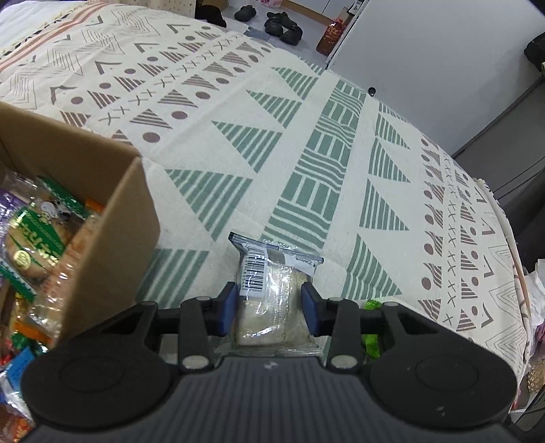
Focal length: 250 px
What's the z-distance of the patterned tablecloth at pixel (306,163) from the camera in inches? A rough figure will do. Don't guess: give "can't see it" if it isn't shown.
around 10 inches

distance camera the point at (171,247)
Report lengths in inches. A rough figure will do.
around 7 inches

